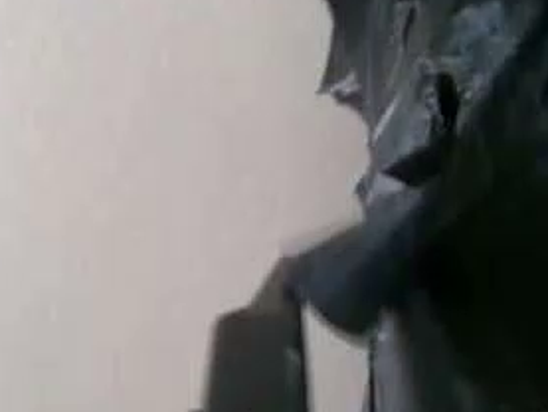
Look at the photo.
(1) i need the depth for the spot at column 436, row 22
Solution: Looks like 12.8 centimetres.
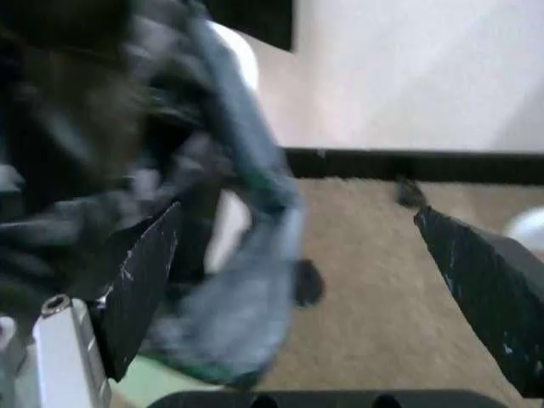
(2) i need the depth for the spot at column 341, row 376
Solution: Looks like 34.9 centimetres.
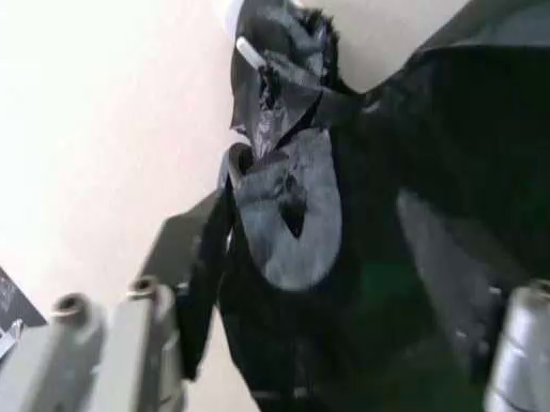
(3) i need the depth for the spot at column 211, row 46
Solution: Looks like 28.4 centimetres.
